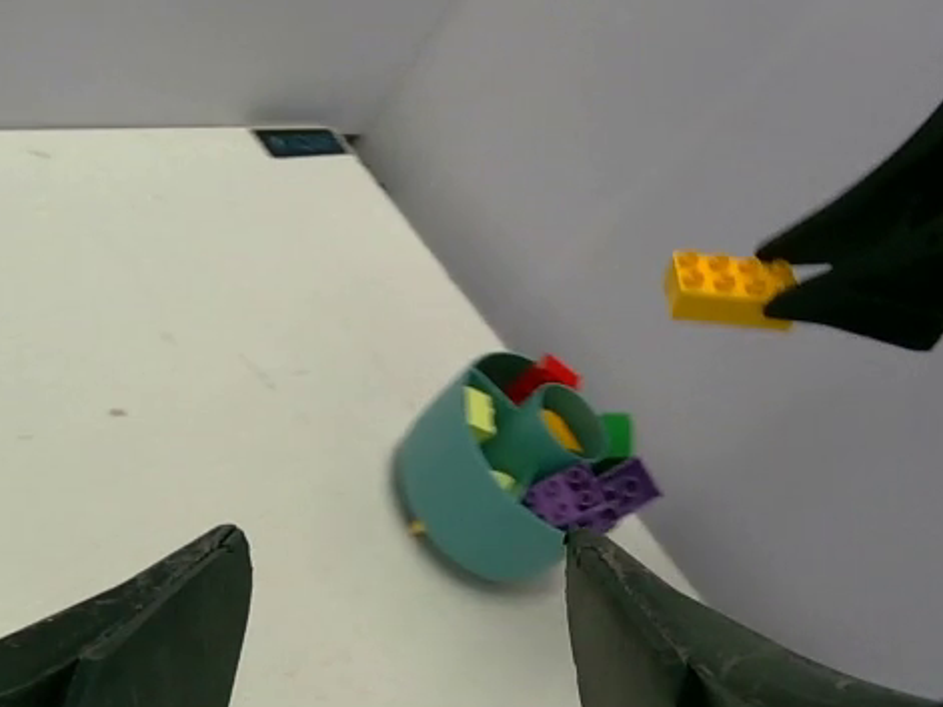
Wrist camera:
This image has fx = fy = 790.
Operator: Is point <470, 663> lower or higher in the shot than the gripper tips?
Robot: lower
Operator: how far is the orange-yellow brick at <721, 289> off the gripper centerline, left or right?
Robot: right by 14.9 centimetres
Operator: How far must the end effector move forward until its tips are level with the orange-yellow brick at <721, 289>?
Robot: 23.4 centimetres
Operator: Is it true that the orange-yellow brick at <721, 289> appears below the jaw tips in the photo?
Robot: no
